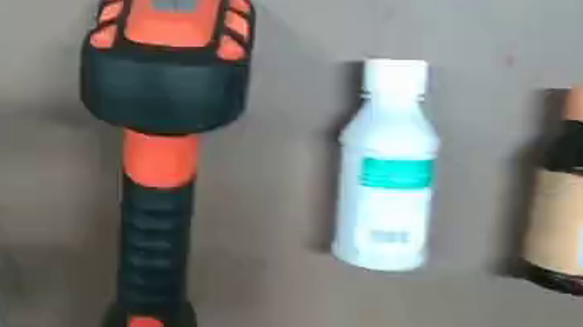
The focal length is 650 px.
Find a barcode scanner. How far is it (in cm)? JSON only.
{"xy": [169, 40], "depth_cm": 25.0}
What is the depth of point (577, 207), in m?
0.30
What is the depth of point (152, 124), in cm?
24.6
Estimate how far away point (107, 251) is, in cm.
35.3
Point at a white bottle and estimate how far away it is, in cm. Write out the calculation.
Pixel: (388, 140)
Edges: (381, 270), (394, 60)
Span in the image = sqrt((394 - 381)^2 + (270 - 60)^2) = 210 px
True span ≈ 9.8 cm
Depth = focal length * true span / span in the image = 650 * 9.8 / 210 = 30.3 cm
